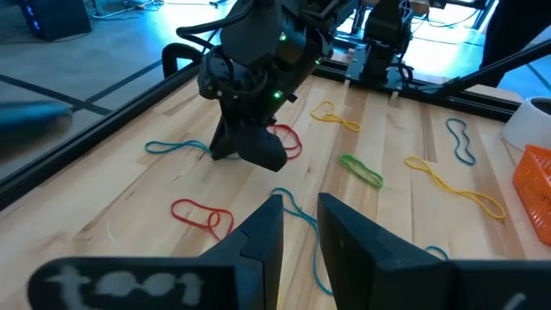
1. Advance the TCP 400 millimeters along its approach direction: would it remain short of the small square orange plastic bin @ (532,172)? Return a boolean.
false
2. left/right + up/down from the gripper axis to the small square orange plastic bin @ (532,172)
It's 346 millimeters right and 96 millimeters down in the gripper's frame.
